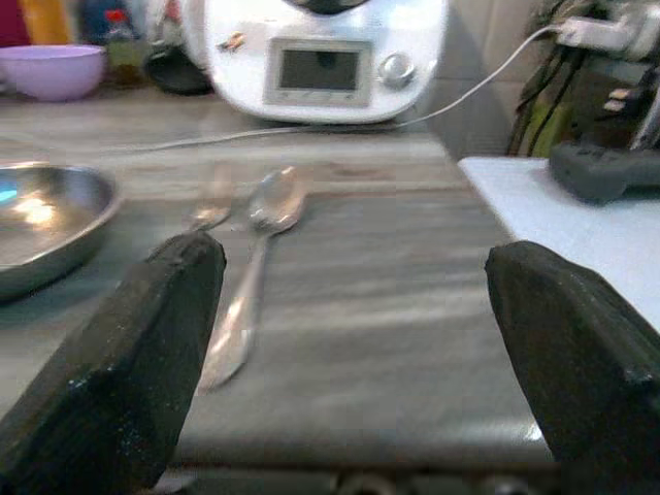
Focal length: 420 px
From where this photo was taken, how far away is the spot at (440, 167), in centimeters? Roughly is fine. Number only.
41
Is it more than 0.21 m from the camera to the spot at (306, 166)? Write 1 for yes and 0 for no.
1
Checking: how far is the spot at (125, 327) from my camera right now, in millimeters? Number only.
62
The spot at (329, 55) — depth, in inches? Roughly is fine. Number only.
19
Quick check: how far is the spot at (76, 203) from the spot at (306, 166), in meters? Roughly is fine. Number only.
0.20
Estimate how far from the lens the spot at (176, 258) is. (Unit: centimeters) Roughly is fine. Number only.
8
